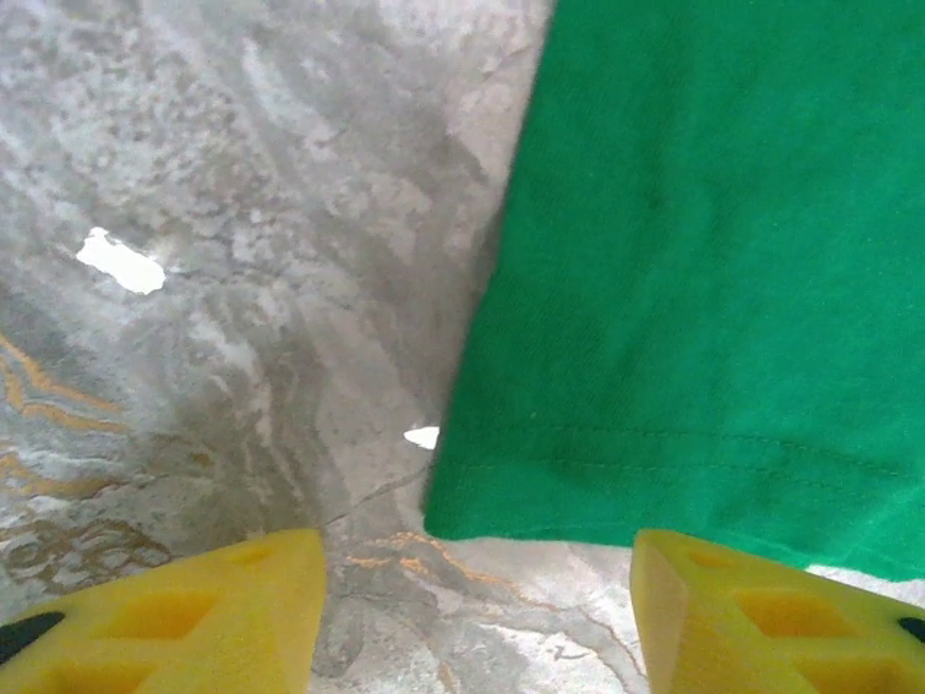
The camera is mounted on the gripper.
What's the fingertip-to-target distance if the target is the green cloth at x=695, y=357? 51 mm
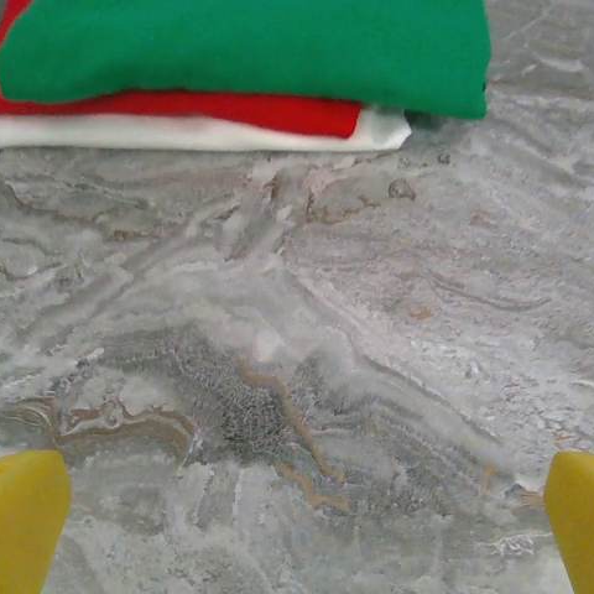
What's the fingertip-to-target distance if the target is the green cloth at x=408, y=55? 213 mm
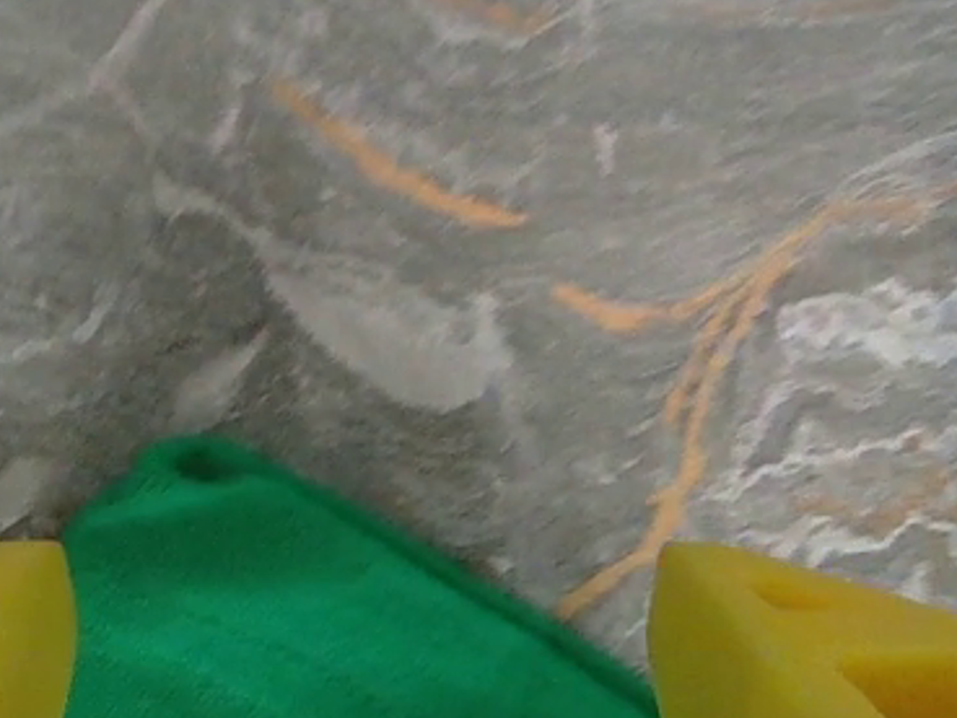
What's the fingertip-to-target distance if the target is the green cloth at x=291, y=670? 19 mm
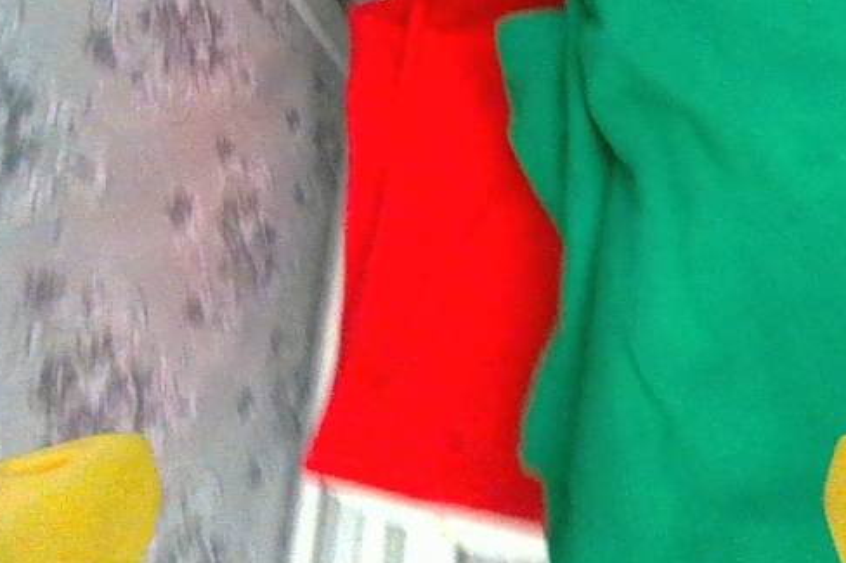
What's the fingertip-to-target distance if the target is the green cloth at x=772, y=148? 142 mm
